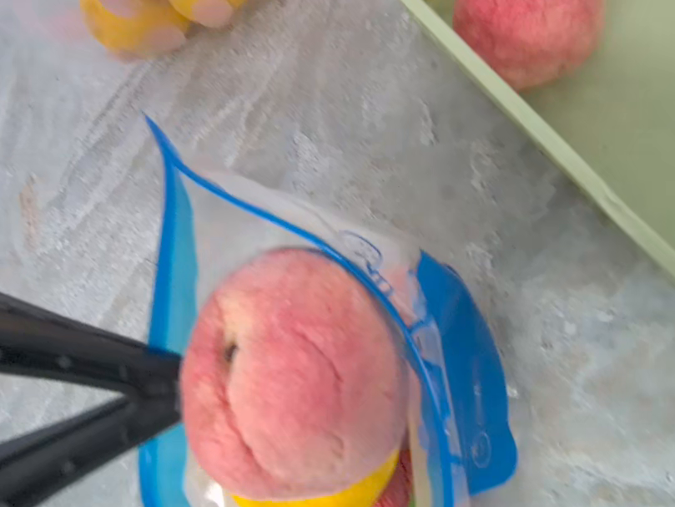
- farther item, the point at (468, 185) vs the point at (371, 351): The point at (468, 185).
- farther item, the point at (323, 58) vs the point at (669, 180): The point at (323, 58).
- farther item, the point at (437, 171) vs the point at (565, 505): The point at (437, 171).
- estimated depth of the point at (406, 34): 326 mm.
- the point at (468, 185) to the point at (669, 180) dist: 95 mm.
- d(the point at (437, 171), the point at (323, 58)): 107 mm.
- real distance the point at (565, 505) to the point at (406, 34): 246 mm.
